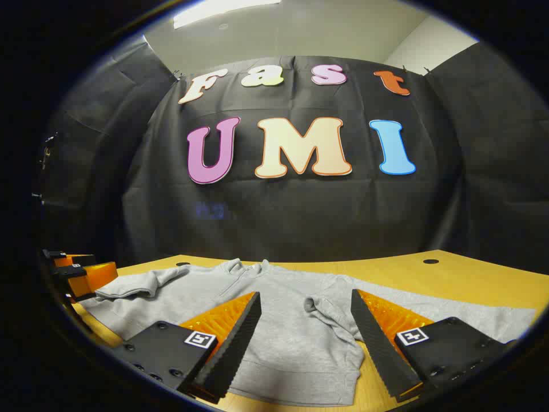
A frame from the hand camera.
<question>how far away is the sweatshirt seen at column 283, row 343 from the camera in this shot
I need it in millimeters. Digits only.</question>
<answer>170</answer>
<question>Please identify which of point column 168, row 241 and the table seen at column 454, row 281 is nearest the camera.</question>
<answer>table seen at column 454, row 281</answer>
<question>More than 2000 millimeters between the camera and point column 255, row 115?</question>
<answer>no</answer>
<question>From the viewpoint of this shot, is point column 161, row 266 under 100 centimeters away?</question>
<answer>yes</answer>
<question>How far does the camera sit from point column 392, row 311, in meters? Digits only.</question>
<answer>0.081</answer>
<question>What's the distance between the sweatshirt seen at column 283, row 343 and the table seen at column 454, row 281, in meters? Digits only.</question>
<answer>0.417</answer>
